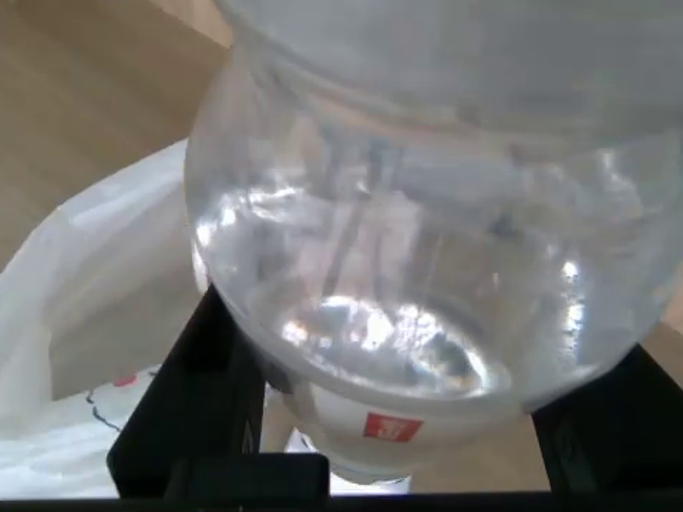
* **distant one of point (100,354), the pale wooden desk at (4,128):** The pale wooden desk at (4,128).
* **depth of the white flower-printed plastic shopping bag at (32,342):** 33.6cm.
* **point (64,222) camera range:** 33.5cm.
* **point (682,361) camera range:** 51.7cm.
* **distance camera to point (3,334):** 31.0cm.
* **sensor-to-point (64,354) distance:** 35.8cm.
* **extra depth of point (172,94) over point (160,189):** 21.6cm.
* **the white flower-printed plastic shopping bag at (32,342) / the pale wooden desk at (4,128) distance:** 29.9cm.
